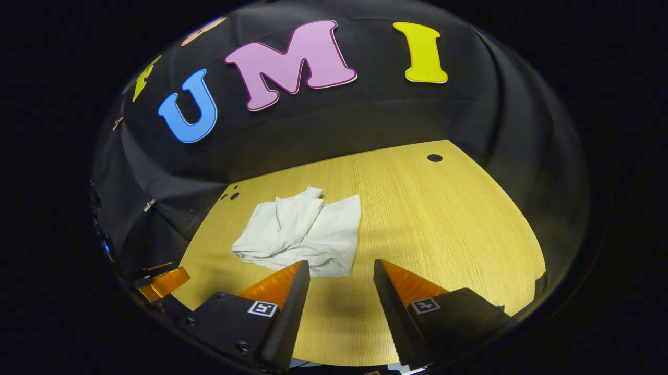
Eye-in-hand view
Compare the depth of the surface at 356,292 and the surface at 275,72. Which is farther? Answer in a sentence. Between the surface at 356,292 and the surface at 275,72, the more distant from the lens is the surface at 275,72.
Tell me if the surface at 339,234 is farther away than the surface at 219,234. No
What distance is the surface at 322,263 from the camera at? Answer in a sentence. The z-distance from the camera to the surface at 322,263 is 28.5 cm.
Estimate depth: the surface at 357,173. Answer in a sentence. In this image, the depth of the surface at 357,173 is roughly 51.6 cm.
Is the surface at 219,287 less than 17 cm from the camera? No
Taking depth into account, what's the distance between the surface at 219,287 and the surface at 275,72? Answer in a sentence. The direct distance between the surface at 219,287 and the surface at 275,72 works out to 71.8 cm.
